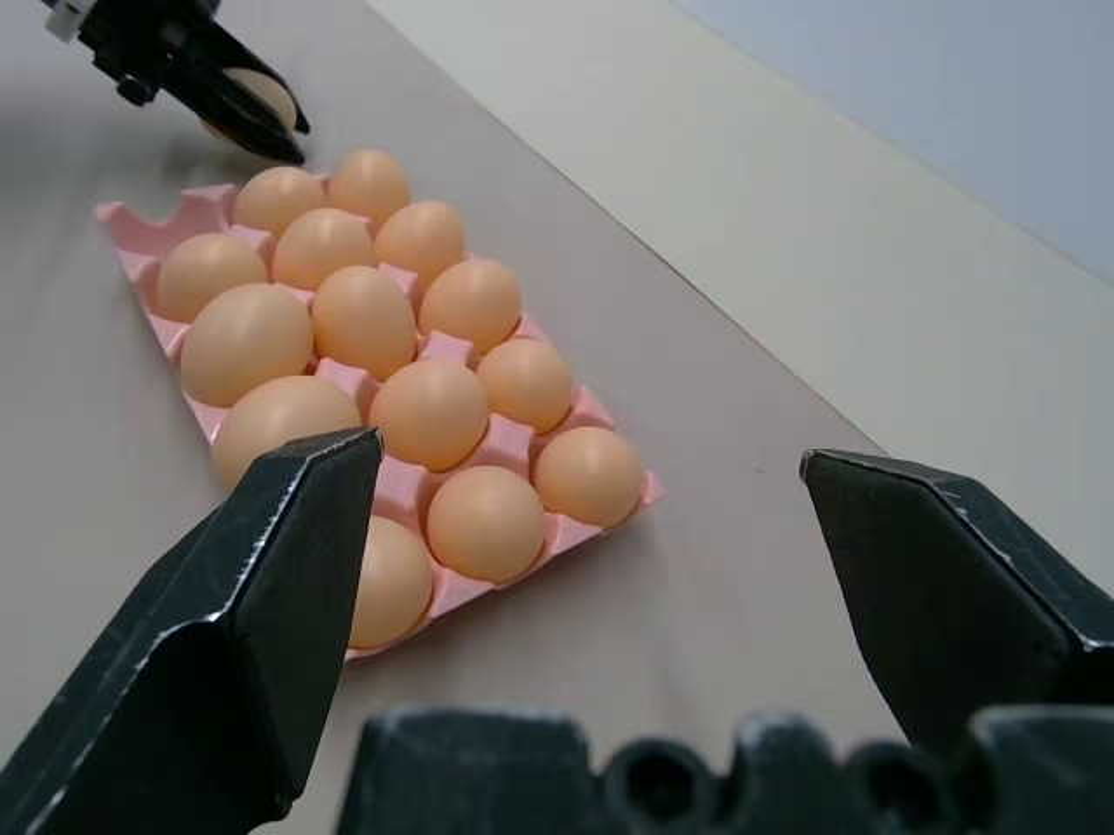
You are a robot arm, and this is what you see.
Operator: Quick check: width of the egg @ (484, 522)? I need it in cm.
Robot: Around 3.7 cm.
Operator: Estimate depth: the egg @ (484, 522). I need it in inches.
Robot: Around 8.5 in.
